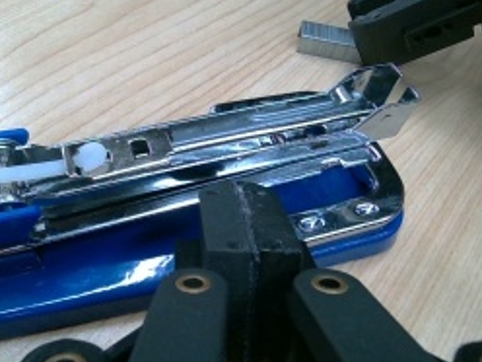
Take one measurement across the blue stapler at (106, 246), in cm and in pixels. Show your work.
Physical size ≈ 4.3 cm
Edge pixels: (90, 141), (117, 312)
Size in the image = sqrt((117 - 90)^2 + (312 - 141)^2) = 173 px
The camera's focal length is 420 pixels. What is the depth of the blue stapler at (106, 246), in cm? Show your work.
Distance from the camera = focal length * physical size / size in the image = 420 * 4.3 / 173 = 10.4 cm
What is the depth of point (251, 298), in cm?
7.4
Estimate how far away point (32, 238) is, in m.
0.097
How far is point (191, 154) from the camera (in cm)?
10.4
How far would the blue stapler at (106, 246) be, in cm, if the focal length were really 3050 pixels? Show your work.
Distance from the camera = focal length * physical size / size in the image = 3050 * 4.3 / 173 = 75.8 cm
